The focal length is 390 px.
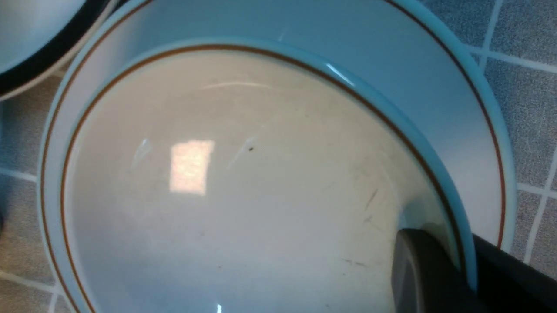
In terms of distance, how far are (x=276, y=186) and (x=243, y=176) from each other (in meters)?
0.011

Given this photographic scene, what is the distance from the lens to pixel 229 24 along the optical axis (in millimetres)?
151

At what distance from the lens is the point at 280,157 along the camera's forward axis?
126 mm

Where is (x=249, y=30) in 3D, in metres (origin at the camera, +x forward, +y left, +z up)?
(0.151, 0.012, 0.050)

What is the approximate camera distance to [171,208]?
13.5 cm

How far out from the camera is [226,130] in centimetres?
12.7

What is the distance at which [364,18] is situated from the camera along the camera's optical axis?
0.147 m

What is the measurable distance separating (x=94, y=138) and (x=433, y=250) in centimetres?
10.9

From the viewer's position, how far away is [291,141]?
4.85 inches

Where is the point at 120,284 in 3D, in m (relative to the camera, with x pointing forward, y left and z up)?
(0.137, 0.055, -0.043)

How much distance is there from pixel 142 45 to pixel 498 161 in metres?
0.140

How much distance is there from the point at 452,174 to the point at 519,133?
0.122 ft

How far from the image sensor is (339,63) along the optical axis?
0.150 m

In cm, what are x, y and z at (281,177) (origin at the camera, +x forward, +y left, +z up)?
(12.9, 0.0, -0.5)

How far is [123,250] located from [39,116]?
8.1cm

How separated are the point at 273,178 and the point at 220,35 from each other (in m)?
0.061

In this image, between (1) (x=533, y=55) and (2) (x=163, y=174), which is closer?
(2) (x=163, y=174)

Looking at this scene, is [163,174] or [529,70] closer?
[163,174]

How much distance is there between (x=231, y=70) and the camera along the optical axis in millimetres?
117

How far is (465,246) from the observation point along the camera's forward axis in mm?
97

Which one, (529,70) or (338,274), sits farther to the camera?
(529,70)
